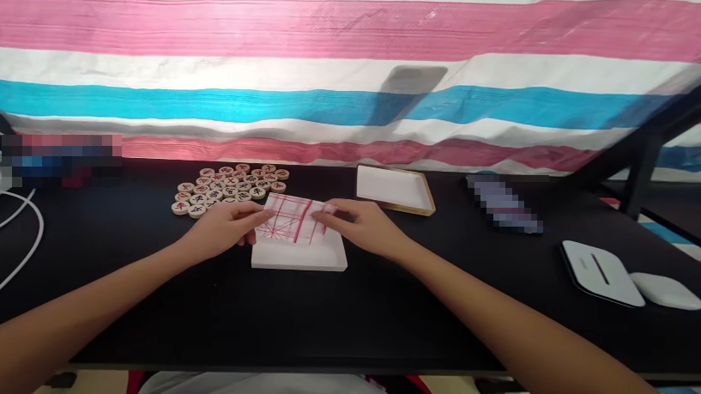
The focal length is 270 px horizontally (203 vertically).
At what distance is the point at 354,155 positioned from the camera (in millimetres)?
544

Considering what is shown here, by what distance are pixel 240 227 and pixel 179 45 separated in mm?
298

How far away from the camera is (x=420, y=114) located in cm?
48.2

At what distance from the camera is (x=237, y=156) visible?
0.491 meters

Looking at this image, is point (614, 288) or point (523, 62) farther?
point (614, 288)

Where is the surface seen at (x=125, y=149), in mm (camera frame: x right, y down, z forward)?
(-419, -114, 414)

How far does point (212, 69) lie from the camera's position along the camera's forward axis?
0.293 m

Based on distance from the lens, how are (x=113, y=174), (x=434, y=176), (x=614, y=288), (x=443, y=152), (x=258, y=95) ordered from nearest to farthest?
(x=258, y=95)
(x=113, y=174)
(x=614, y=288)
(x=443, y=152)
(x=434, y=176)

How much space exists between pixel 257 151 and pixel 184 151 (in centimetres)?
14.4

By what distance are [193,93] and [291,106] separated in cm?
14.5

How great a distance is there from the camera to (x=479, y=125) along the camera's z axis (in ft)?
1.748

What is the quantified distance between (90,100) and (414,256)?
518mm

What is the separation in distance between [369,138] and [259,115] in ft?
0.652

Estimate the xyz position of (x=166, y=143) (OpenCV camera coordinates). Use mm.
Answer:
(-334, -126, 424)

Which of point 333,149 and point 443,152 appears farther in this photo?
point 443,152

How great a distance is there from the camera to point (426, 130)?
0.513 m

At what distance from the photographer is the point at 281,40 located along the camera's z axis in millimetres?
287

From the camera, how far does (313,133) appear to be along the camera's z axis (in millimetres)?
444

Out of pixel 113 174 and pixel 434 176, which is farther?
pixel 434 176

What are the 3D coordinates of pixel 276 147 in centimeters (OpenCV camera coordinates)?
(-13.3, -11.9, 48.0)

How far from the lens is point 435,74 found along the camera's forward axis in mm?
382

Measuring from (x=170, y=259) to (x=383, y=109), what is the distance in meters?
0.382

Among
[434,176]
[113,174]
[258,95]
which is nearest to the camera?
[258,95]
